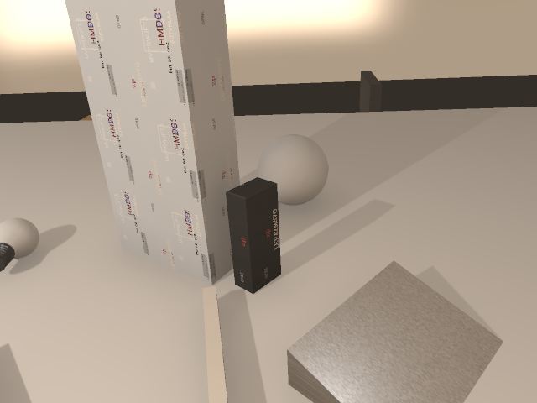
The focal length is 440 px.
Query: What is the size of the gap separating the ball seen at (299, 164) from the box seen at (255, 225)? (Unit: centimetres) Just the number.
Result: 8.0
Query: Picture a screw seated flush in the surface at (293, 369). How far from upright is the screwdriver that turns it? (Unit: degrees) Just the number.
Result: 90
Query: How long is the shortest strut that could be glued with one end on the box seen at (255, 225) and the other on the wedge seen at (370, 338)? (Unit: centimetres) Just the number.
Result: 6.9
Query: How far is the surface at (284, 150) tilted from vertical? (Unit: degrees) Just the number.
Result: 52
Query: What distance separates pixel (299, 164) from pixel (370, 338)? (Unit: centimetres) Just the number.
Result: 18.3
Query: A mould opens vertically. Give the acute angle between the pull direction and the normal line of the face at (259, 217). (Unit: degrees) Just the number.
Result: 90
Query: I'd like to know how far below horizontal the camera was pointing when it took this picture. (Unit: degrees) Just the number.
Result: 26
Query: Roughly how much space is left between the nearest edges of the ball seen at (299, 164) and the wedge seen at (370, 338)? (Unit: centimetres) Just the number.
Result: 12.3
